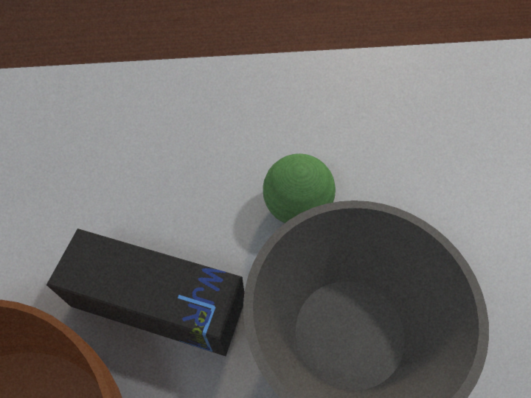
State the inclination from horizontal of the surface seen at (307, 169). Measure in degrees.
Around 9°.

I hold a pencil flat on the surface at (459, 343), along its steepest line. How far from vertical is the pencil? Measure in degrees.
Around 24°.

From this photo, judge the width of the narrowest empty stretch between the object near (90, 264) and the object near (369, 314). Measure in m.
Around 0.01 metres.

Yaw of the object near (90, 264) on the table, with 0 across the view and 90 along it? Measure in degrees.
Around 17°.

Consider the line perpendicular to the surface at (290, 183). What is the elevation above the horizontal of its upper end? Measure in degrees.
Around 65°.

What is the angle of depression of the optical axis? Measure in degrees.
Around 60°.

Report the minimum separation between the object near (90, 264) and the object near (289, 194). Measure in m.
Around 0.04 metres.

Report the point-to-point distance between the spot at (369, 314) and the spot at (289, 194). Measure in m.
Around 0.07 metres.

